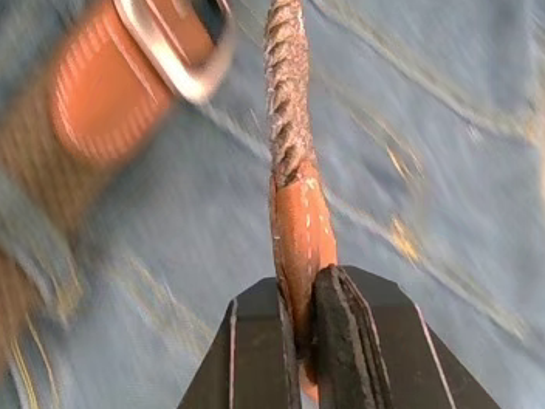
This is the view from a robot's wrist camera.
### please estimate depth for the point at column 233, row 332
8 cm

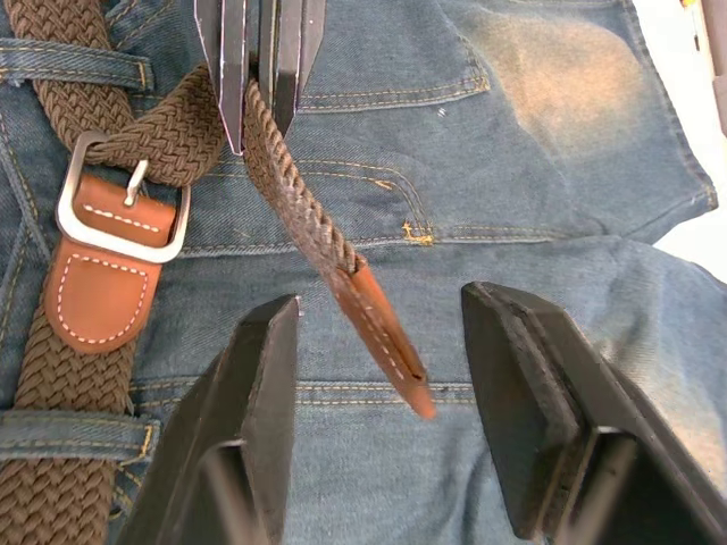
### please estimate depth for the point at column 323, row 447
19 cm

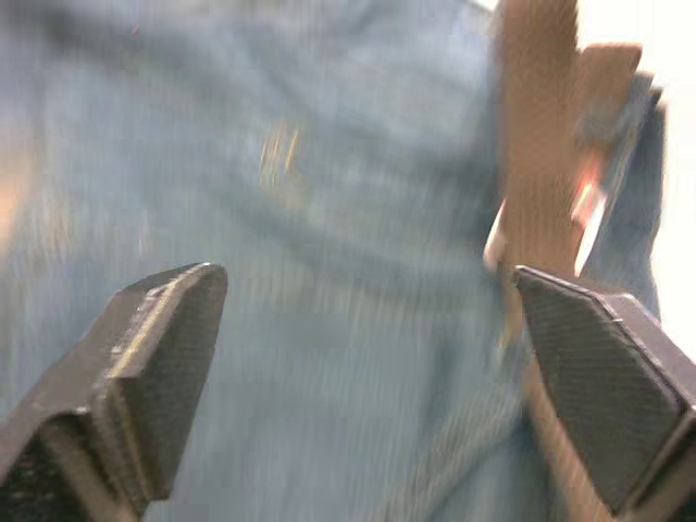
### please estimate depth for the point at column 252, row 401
16 cm

